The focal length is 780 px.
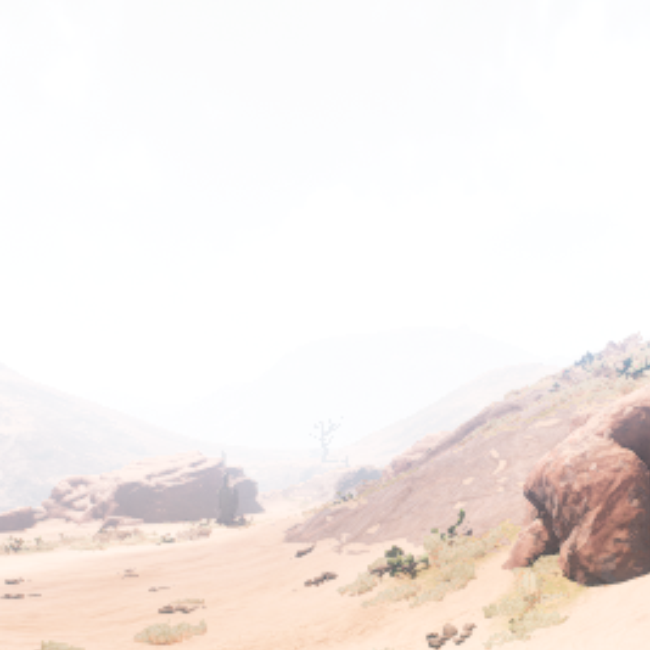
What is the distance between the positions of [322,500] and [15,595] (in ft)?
158

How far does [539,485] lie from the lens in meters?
11.2

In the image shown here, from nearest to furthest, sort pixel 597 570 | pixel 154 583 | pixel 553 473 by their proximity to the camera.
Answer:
1. pixel 597 570
2. pixel 553 473
3. pixel 154 583

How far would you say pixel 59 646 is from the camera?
10052mm

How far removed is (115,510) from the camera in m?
56.4

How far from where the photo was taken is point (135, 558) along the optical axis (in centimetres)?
2613

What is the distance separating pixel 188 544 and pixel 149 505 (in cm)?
2833

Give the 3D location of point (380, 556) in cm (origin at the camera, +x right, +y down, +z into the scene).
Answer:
(111, 470, 1527)

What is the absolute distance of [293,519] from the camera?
2883 centimetres

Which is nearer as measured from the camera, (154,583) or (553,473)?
(553,473)

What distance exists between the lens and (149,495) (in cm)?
5763

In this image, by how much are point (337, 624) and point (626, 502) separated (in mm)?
4588

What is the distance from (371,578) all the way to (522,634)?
5237 mm

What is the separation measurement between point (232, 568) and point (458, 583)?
34.8 ft

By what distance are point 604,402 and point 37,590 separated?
14.1 m

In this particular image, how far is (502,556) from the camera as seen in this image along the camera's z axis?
11971 millimetres

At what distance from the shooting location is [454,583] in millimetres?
11383

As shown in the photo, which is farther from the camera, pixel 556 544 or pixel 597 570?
pixel 556 544

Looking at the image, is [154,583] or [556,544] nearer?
[556,544]

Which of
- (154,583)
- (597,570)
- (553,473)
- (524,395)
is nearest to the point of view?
(597,570)

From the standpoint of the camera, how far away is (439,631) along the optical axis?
9400 millimetres

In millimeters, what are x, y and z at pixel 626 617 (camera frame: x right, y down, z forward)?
(3363, 3284, 7922)

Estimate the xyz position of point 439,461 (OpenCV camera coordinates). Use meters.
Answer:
(3.03, 3.67, 20.22)
